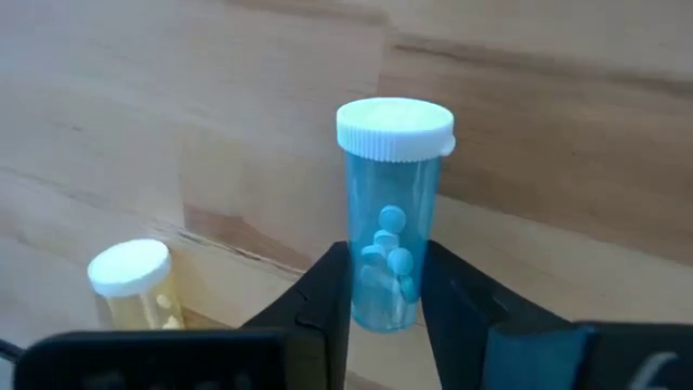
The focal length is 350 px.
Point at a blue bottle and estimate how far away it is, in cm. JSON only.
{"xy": [395, 139], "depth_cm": 7.3}
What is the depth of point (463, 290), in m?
0.072
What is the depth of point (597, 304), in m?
0.103
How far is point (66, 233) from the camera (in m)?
0.161
